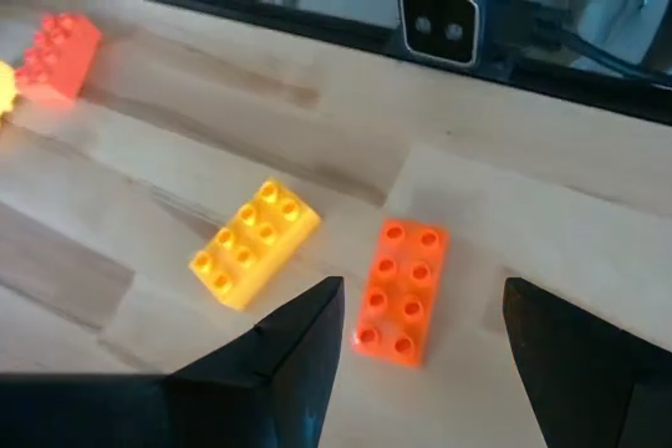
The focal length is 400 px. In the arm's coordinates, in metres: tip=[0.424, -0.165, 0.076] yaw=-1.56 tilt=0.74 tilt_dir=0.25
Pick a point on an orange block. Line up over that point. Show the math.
Orange block: at (390, 335)
Spot straight below the gripper: (456, 332)
Gap right in the picture ~ -0.027 m
Gap up in the picture ~ -0.003 m
Picture right, in the arm's axes = (cos(yaw), sin(yaw)) = (cos(-1.56), sin(-1.56)) = (0.011, -1.000)
Picture up, in the arm's axes = (-sin(yaw), cos(yaw)) = (1.000, 0.011)
Move = gap right * picture right + gap up * picture up = -0.027 * (0.011, -1.000) + (-0.003) * (1.000, 0.011) = (-0.003, 0.027) m
Target = tip + move = (0.424, -0.165) + (-0.003, 0.027) = (0.421, -0.138) m
Distance to move = sqrt((-0.003)**2 + 0.027**2) = 0.027 m
Lined up before moving (within 0.02 m)? 0.027 >= 0.02, so no
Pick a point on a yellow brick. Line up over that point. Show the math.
Yellow brick: at (252, 247)
Spot straight below the gripper: (456, 332)
Gap right in the picture ~ -0.099 m
Gap up in the picture ~ 0.042 m
Picture right, in the arm's axes = (cos(yaw), sin(yaw)) = (cos(-1.56), sin(-1.56)) = (0.011, -1.000)
Picture up, in the arm's axes = (-sin(yaw), cos(yaw)) = (1.000, 0.011)
Move = gap right * picture right + gap up * picture up = -0.099 * (0.011, -1.000) + 0.042 * (1.000, 0.011) = (0.041, 0.099) m
Target = tip + move = (0.424, -0.165) + (0.041, 0.099) = (0.465, -0.066) m
Distance to move = sqrt(0.041**2 + 0.099**2) = 0.107 m
Lined up before moving (within 0.02 m)? 0.107 >= 0.02, so no
